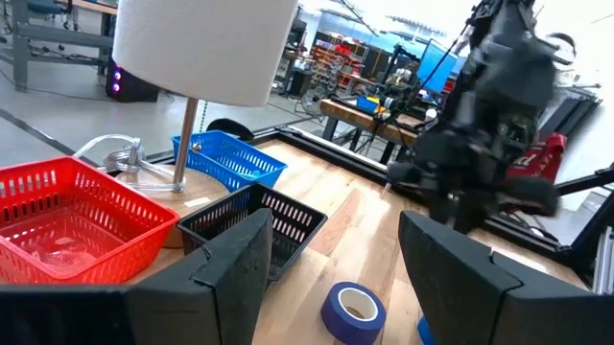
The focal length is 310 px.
Say whether the blue tape roll located at <352, 308> is less than 540 mm from the pincer tips. -> Yes
